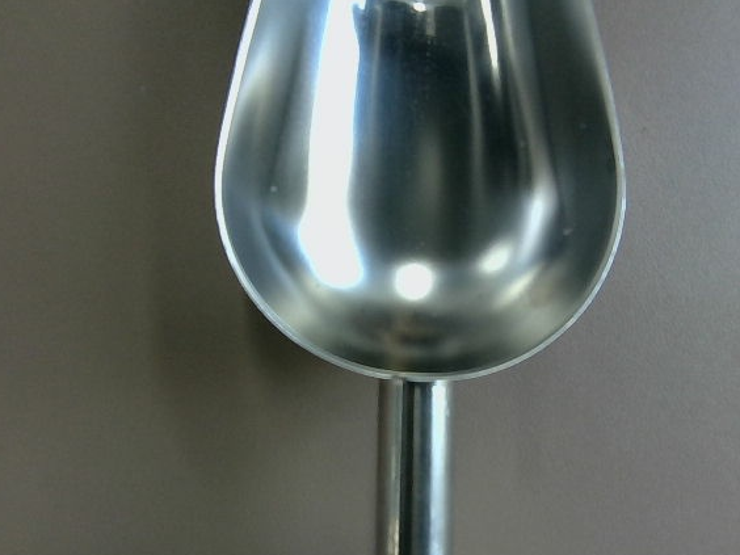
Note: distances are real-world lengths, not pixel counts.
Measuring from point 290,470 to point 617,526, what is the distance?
10.5 cm

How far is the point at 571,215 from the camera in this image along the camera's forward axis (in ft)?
0.49

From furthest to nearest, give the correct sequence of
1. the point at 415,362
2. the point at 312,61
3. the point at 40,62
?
the point at 40,62, the point at 312,61, the point at 415,362

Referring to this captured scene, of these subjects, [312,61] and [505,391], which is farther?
[505,391]

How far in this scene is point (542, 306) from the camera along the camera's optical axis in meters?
0.14

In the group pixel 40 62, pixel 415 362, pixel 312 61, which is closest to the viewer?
pixel 415 362

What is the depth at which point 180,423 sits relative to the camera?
0.19m

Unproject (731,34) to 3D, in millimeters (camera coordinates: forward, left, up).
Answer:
(184, -111, 74)

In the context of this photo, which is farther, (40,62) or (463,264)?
(40,62)

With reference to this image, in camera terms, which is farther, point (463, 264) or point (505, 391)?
point (505, 391)

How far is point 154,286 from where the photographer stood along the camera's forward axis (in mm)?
185

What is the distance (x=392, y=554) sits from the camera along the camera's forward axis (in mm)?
139

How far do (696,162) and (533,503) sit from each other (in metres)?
0.12

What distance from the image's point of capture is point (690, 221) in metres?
0.19

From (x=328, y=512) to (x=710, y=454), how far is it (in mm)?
122

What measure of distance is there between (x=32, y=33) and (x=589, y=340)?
0.627ft

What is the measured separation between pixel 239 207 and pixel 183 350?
0.202 ft

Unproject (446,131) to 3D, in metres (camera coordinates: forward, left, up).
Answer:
(0.163, -0.021, 0.039)

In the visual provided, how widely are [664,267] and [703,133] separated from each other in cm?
4.3

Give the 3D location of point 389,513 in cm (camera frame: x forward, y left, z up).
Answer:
(14.1, -0.4, -5.5)

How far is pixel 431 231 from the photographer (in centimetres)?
16.1

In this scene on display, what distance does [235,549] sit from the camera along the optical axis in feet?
0.62

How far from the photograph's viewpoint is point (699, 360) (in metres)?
0.19
